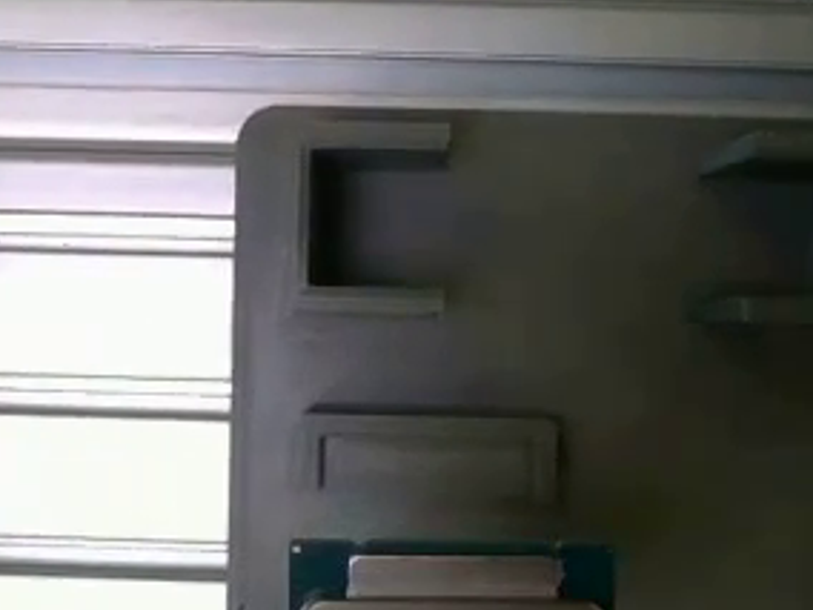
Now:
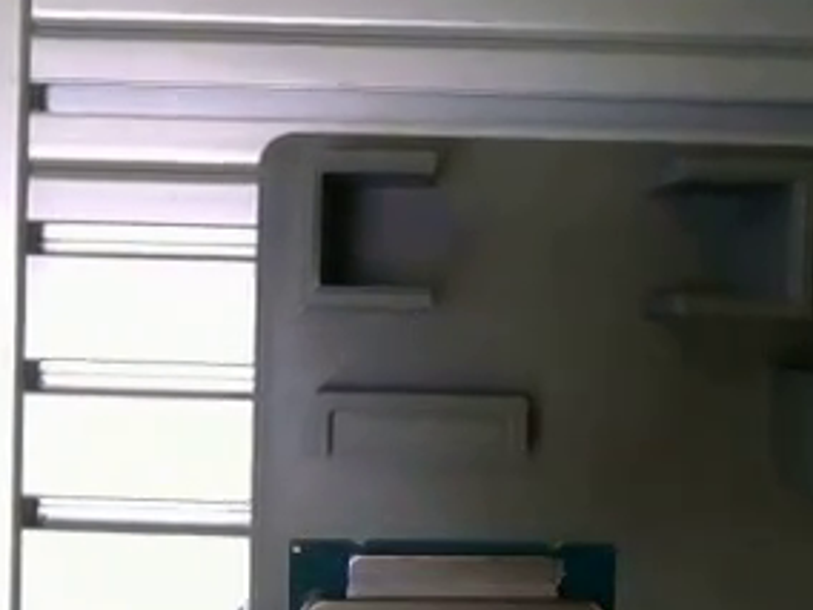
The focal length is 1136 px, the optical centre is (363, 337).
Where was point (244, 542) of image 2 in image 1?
[217, 582]
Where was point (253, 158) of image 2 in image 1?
[230, 136]
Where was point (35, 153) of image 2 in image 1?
out of view
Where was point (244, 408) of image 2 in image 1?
[220, 430]
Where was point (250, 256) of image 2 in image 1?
[227, 251]
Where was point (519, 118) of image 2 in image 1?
[545, 89]
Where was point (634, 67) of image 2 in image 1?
[681, 28]
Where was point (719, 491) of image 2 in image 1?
[783, 529]
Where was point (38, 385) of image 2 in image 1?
out of view
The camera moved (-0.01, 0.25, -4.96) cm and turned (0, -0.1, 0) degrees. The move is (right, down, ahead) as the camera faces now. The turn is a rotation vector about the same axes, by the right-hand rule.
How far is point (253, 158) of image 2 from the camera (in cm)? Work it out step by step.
In image 1: (230, 136)
Lens distortion: small
Corrected for the turn = (230, 136) rotated by (0, 0.1, 0) degrees = (232, 136)
Disparity in y = 136 - 158 = -22 px
Pixels from centre = 136 - 337 = -201 px
Depth = (focal length * move down - pixels from centre * move ahead) / disparity = (1136 * 0.25 - (-201) * (-4.96)) / (-22) = (284 - 996.96) / (-22) = -712.96 / (-22) = 32.4 cm
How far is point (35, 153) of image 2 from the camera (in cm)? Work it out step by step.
In image 1: out of view, so can't triangulate
Depth by eye: about 32.2 cm
